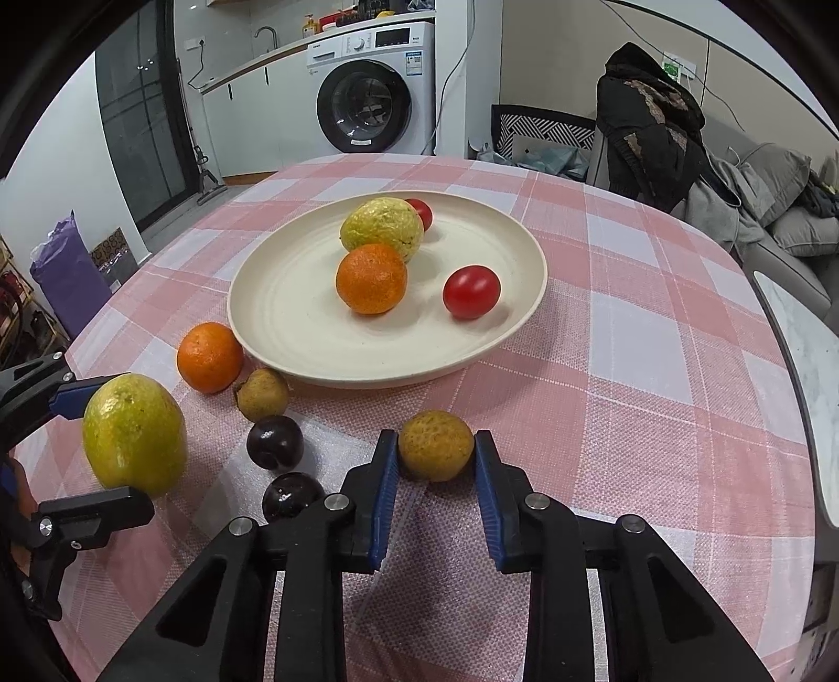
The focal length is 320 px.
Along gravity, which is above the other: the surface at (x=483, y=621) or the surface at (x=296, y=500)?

The surface at (x=296, y=500)

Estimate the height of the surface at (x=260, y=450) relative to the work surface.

17 mm

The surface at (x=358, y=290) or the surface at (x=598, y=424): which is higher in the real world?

The surface at (x=358, y=290)

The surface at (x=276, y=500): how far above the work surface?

21 mm

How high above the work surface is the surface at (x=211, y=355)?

25 mm

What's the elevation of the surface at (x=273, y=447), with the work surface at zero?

18 mm

